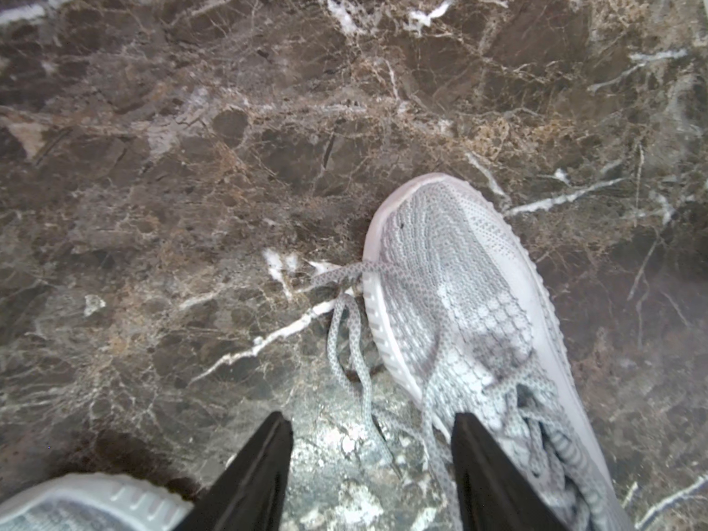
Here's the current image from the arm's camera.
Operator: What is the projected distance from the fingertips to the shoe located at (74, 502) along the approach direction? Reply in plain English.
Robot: Something like 0.3 inches.
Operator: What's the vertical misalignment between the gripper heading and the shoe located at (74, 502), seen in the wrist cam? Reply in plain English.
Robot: 2.2 inches down relative to the gripper axis.
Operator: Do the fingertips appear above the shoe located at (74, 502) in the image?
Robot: Yes.
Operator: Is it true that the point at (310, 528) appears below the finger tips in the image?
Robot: Yes.
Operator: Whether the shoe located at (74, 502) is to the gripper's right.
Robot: no
